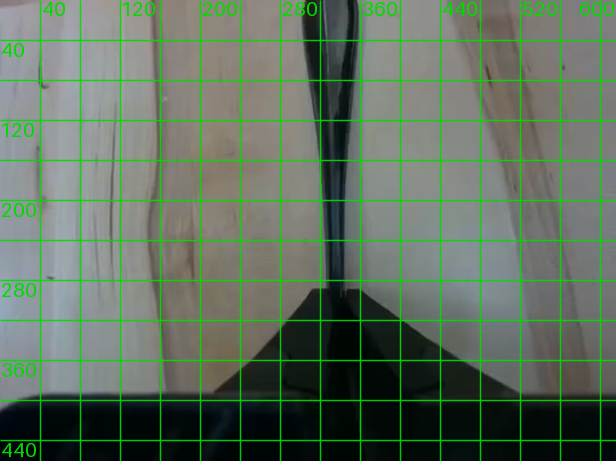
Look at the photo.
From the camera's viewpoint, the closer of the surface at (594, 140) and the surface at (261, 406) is the surface at (261, 406).
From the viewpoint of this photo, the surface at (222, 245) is 11.3 centimeters away.
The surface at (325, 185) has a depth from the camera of 11.3 centimeters.
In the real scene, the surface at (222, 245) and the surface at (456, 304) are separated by 6.3 centimeters, point to point.
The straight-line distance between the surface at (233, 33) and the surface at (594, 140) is 10.4 centimeters.
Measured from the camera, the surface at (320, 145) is 11.5 centimeters away.
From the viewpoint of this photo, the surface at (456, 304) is 10.5 centimeters away.
